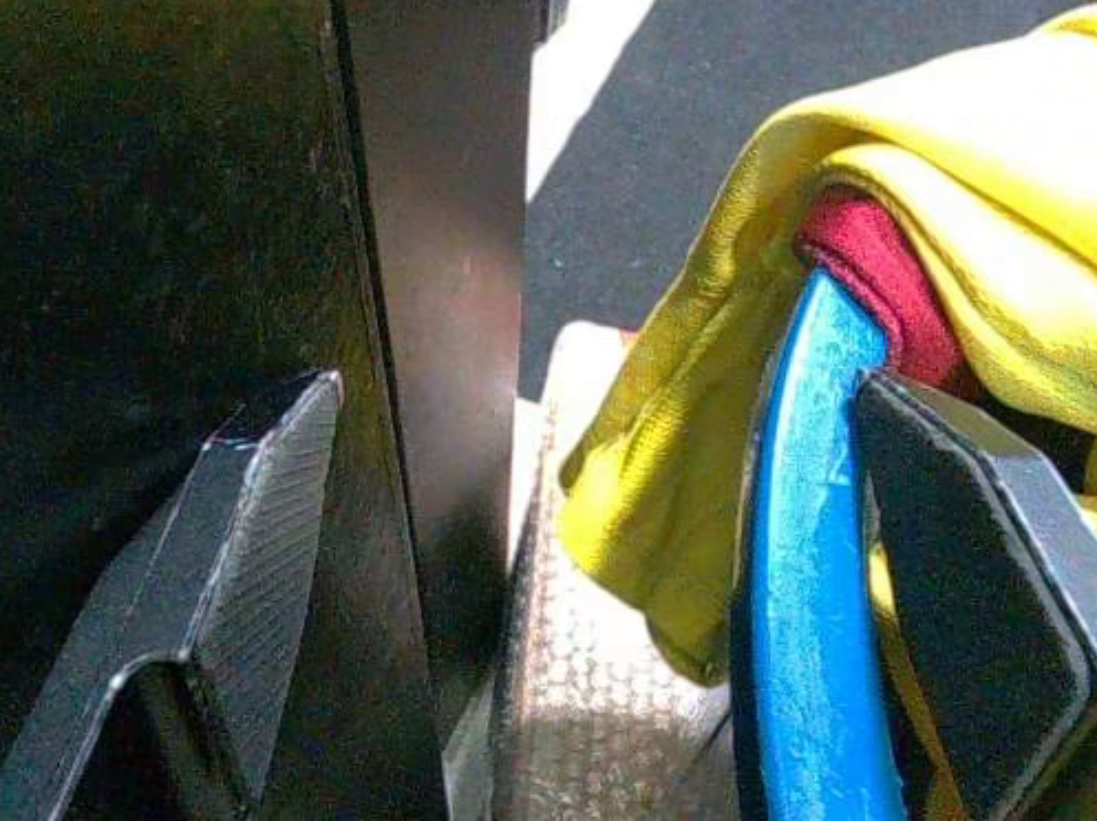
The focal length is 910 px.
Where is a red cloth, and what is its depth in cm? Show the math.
Pixel: (853, 237)
Opposite edges: (817, 200), (975, 394)
Size in the image = sqrt((975 - 817)**2 + (394 - 200)**2) = 250 px
Real size ~ 3.4 cm
Depth = focal length * real size / size in the image = 910 * 3.4 / 250 = 12.4 cm
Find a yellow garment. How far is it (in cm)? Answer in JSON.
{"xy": [1023, 160], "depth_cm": 12.0}
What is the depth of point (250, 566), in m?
0.078
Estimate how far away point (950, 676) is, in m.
0.084
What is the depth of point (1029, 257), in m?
0.116
